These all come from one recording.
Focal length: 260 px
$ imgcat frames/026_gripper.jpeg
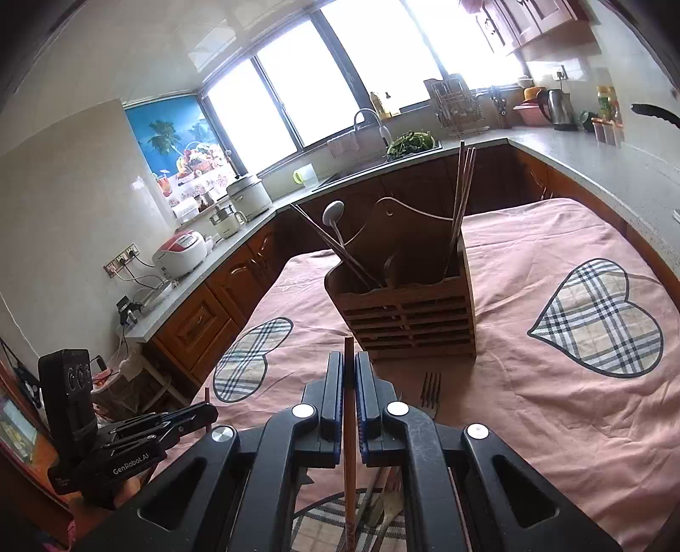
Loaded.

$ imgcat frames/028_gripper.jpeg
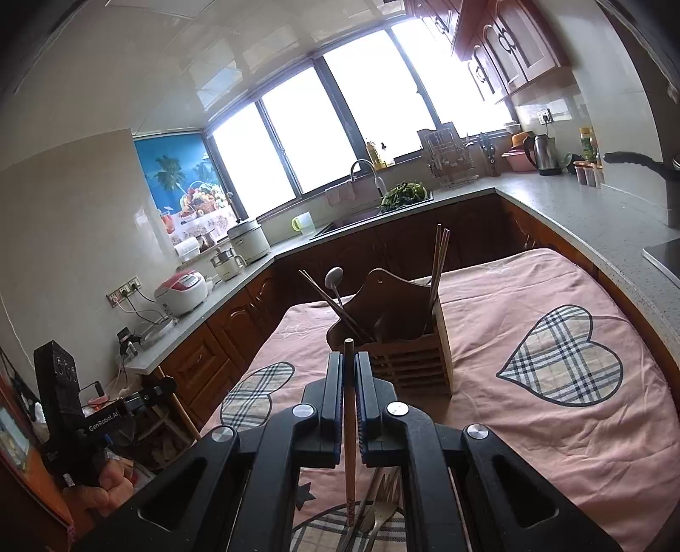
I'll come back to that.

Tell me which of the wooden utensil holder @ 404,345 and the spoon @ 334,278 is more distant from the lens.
the spoon
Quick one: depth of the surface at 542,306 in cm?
37.3 cm
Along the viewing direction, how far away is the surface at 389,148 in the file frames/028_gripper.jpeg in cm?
180.4 cm
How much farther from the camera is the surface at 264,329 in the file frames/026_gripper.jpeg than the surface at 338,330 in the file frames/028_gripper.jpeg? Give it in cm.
15.7 cm
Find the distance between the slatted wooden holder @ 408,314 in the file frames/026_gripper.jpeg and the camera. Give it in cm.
26.6 cm
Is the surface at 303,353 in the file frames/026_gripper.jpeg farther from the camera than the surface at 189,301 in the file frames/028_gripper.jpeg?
no
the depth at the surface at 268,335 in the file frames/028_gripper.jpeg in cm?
151.4 cm
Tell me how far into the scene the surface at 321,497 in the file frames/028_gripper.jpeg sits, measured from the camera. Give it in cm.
25.1 cm
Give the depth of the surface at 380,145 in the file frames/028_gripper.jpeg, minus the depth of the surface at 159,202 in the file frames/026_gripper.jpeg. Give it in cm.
33.9 cm
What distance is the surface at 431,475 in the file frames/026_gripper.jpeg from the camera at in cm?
4.8 cm
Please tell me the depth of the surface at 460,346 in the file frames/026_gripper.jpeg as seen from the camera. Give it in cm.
27.1 cm
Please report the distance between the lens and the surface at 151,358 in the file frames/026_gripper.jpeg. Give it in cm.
91.0 cm
